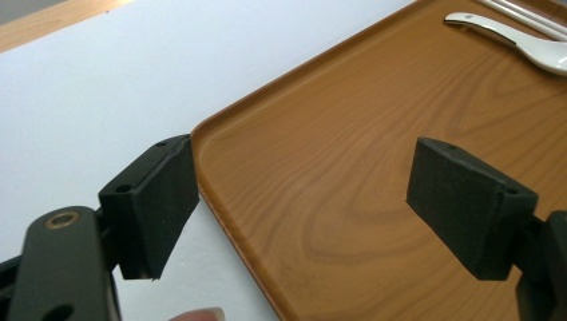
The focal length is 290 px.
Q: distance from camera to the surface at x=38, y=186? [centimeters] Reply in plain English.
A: From where the picture was taken, the surface at x=38, y=186 is about 22.4 centimeters away.
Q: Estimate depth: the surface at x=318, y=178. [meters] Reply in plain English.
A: From the lens, the surface at x=318, y=178 is about 0.213 meters away.
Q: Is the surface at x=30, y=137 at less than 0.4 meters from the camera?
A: Yes
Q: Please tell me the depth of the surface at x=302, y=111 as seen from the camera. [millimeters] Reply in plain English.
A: Measured from the camera, the surface at x=302, y=111 is 244 millimeters away.
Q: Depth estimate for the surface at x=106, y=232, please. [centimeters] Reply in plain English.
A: Measured from the camera, the surface at x=106, y=232 is 7.0 centimeters away.
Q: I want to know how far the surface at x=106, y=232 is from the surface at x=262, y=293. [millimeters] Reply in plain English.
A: A string stretched from the surface at x=106, y=232 to the surface at x=262, y=293 would measure 128 millimeters.
